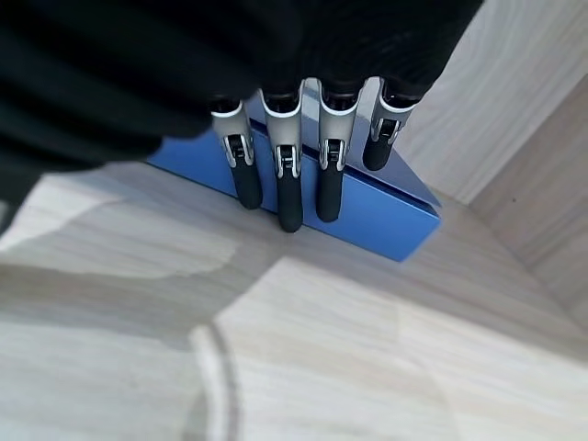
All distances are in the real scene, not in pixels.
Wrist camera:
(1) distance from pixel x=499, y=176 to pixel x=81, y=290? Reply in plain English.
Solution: Taking depth into account, pixel x=499, y=176 and pixel x=81, y=290 are 495 mm apart.
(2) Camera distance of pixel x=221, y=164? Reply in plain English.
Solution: The camera is separated from pixel x=221, y=164 by 169 mm.
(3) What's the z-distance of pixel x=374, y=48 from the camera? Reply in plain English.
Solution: The camera is separated from pixel x=374, y=48 by 63 mm.
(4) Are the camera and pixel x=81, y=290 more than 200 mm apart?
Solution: Nope
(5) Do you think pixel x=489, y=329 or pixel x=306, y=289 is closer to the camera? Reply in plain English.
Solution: Looking at pixel x=489, y=329 and pixel x=306, y=289, what sits nearer the lens is pixel x=306, y=289.
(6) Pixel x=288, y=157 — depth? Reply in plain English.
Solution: From the lens, pixel x=288, y=157 is about 133 mm away.
